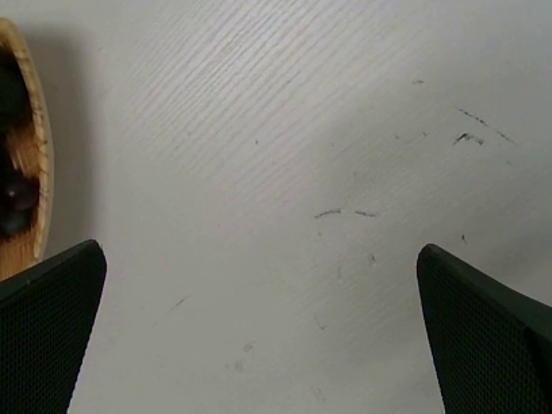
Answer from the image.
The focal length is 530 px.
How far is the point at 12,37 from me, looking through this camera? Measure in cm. 28.2 cm
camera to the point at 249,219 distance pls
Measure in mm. 314 mm
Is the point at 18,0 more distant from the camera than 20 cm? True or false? true
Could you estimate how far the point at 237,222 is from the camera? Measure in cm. 31.7 cm
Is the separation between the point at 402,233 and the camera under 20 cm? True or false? false
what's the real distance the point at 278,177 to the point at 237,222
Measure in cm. 3.7 cm
